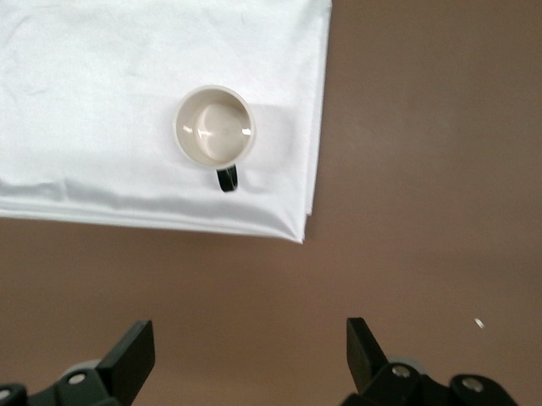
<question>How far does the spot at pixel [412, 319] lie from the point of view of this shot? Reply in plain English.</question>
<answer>Relative to the camera, the spot at pixel [412, 319] sits at a depth of 19.6 in.</answer>
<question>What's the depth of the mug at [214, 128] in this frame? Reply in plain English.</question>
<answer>Looking through the camera, the mug at [214, 128] is about 18.1 in away.</answer>
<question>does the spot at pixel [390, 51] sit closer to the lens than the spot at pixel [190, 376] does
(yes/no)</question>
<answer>yes</answer>
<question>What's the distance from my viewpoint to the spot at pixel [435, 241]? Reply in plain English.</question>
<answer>The spot at pixel [435, 241] appears at a camera distance of 18.9 in.</answer>
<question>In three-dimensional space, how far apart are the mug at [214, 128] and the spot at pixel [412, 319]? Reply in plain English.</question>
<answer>Between the mug at [214, 128] and the spot at pixel [412, 319], the distance is 16.1 in.</answer>
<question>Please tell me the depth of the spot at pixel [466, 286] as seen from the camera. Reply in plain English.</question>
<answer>The spot at pixel [466, 286] is at a depth of 19.2 in.</answer>
